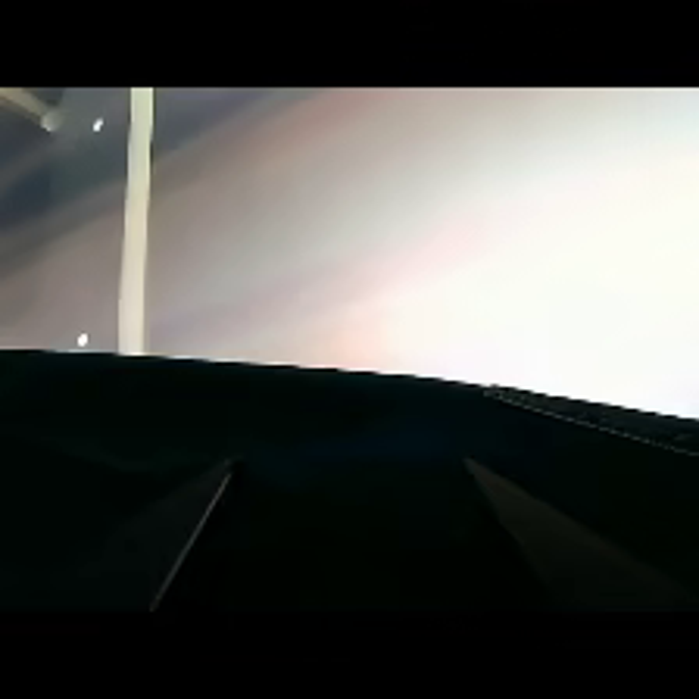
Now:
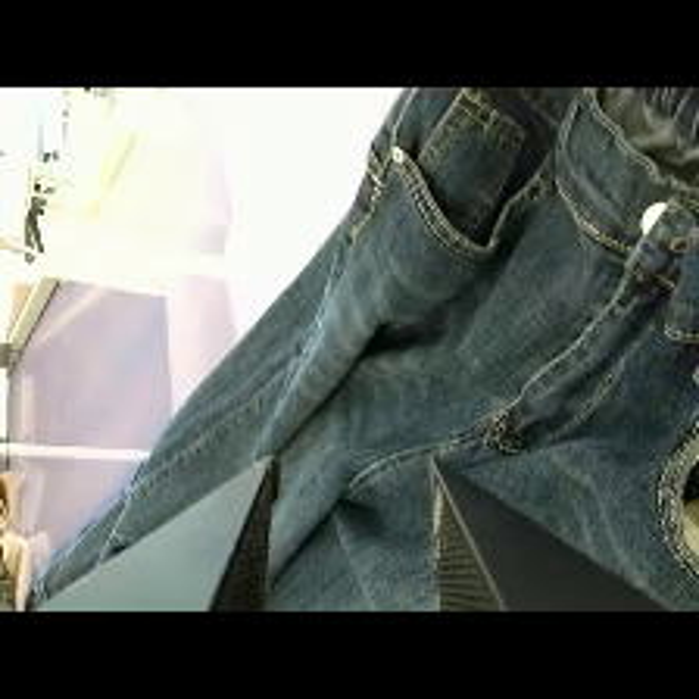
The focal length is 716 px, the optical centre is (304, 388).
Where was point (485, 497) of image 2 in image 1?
on the gripper
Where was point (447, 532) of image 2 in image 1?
on the gripper
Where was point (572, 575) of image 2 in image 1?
on the gripper
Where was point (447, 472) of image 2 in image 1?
on the gripper
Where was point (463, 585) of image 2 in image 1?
on the gripper
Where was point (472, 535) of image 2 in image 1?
on the gripper
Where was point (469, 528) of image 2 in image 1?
on the gripper
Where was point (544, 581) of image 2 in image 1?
on the gripper
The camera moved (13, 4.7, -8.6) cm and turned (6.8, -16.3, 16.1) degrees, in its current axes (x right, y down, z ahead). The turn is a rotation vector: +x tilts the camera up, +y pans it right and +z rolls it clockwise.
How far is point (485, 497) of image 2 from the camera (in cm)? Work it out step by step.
In image 1: it moves with the camera, so can't triangulate
Estimated depth ≈ 14.1 cm
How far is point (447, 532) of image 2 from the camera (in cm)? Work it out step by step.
In image 1: it moves with the camera, so can't triangulate
Estimated depth ≈ 14.4 cm
